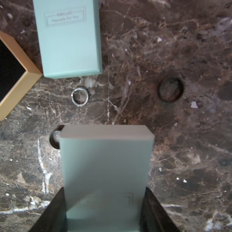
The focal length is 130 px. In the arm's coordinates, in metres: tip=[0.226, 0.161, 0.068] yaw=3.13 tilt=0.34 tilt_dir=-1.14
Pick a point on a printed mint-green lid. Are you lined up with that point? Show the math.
Printed mint-green lid: at (70, 40)
Spot straight below the gripper: (104, 193)
Gap right in the picture ≈ -0.032 m
Gap up in the picture ≈ 0.108 m
Picture right, in the arm's axes = (cos(yaw), sin(yaw)) = (cos(3.13), sin(3.13)) = (-1.000, 0.012)
Picture up, in the arm's axes = (-sin(yaw), cos(yaw)) = (-0.012, -1.000)
Move = gap right · picture right + gap up · picture up = -0.032 · (-1.000, 0.012) + 0.108 · (-0.012, -1.000) = (0.031, -0.108) m
Target = tip + move = (0.226, 0.161) + (0.031, -0.108) = (0.257, 0.053) m
Length of the move = √(0.031² + (-0.108)²) = 0.112 m
Lined up (within 0.02 m)? 0.112 ≥ 0.02, so no
